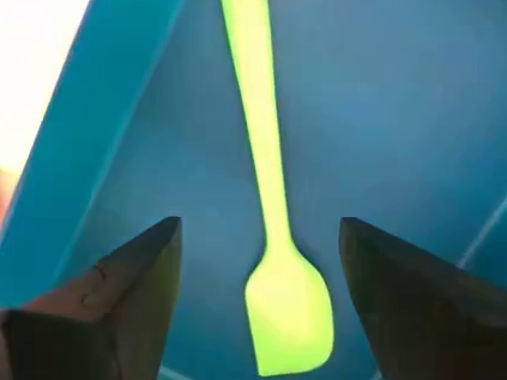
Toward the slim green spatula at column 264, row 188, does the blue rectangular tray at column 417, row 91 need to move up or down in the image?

down

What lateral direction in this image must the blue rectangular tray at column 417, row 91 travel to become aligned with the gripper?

left

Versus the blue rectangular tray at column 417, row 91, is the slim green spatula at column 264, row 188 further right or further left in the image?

left

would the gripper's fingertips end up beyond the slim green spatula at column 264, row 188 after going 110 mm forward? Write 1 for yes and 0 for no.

1

